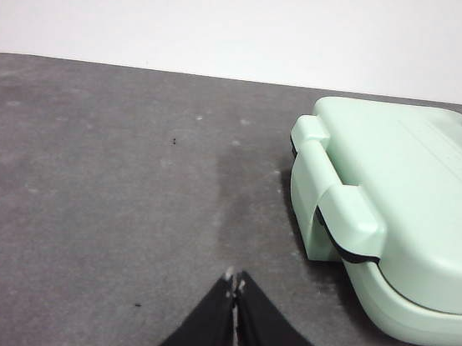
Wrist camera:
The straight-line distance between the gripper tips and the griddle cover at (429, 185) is 188 millimeters.
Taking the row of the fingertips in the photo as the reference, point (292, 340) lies below it.
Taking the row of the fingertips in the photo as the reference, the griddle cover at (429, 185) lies above it.
